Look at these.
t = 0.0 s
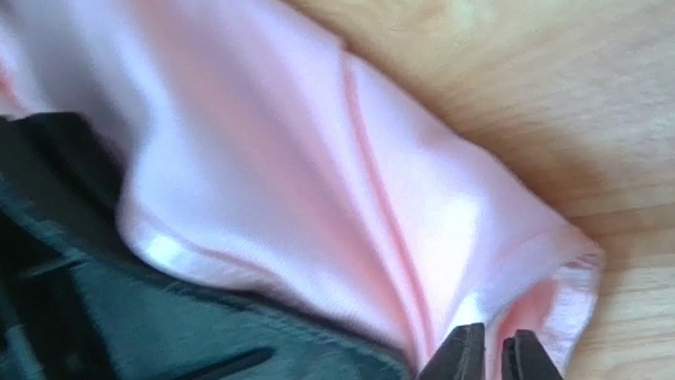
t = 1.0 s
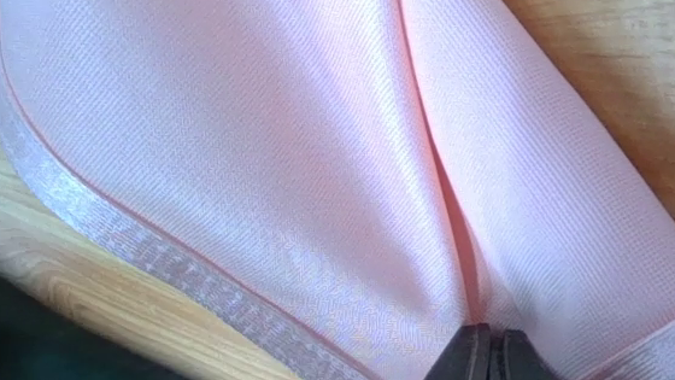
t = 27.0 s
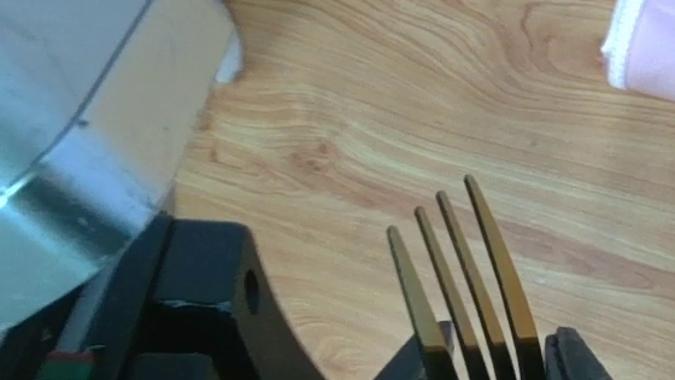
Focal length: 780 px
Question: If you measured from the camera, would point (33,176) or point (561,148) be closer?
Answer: Point (33,176) is nearer the lens.

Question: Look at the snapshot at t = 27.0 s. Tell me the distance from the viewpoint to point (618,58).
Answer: Point (618,58) sits about 12.5 in away.

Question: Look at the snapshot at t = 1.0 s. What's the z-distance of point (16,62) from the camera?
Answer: Point (16,62) sits about 7.4 in away.

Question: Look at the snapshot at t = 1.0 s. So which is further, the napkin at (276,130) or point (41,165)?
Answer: Point (41,165) is further.

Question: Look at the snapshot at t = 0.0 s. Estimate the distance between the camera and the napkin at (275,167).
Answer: Somewhere near 7.8 in.

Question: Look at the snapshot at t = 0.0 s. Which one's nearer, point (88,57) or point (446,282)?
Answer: Closer: point (446,282)

